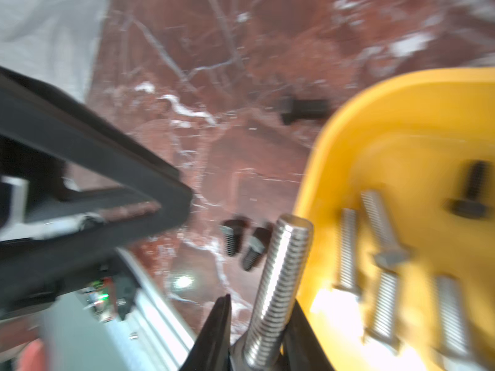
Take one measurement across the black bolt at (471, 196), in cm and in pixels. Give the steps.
True size ≈ 3.4 cm
Edge pixels: (467, 218), (479, 160)
Apparent size = sqrt((479 - 467)^2 + (218 - 160)^2) = 59 px
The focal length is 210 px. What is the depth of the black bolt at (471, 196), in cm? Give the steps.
Distance from the camera = focal length * true size / apparent size = 210 * 3.4 / 59 = 12.1 cm
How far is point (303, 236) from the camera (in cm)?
6.4
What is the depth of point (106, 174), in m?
0.069
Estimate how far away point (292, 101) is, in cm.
18.0
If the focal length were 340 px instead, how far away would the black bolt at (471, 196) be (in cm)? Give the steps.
Distance from the camera = focal length * true size / apparent size = 340 * 3.4 / 59 = 19.6 cm
